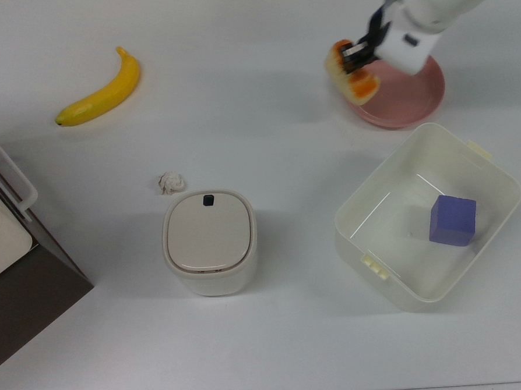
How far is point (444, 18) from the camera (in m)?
0.65
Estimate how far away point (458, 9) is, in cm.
61.8
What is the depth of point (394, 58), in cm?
67.3
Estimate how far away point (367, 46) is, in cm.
76.6
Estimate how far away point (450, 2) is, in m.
0.61
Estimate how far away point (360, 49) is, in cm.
77.8
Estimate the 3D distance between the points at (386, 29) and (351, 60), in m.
0.11
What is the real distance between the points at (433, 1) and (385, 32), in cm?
7.8
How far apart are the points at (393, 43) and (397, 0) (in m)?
0.06
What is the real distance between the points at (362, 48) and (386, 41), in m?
0.11
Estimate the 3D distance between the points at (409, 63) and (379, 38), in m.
0.09
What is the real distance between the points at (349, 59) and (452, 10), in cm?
19.1
